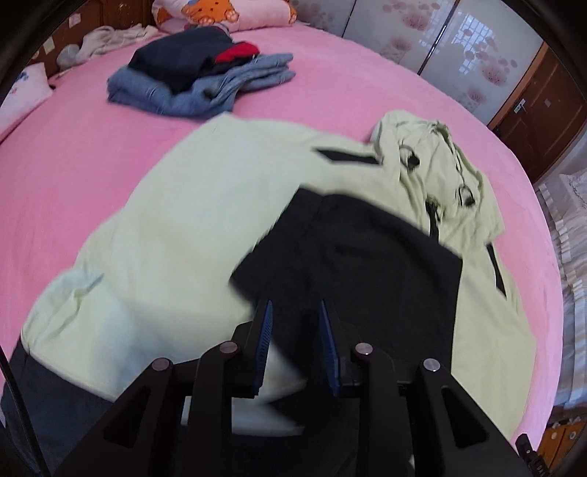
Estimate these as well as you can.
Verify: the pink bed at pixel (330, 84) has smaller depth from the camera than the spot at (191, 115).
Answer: no
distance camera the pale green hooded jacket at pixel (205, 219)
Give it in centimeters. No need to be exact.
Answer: 16 centimeters
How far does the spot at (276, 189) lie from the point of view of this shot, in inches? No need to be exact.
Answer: 7 inches
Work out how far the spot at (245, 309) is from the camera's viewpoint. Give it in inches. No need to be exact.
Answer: 5 inches
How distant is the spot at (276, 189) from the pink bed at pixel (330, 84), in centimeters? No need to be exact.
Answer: 34 centimeters
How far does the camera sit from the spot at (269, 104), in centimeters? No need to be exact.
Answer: 28 centimeters
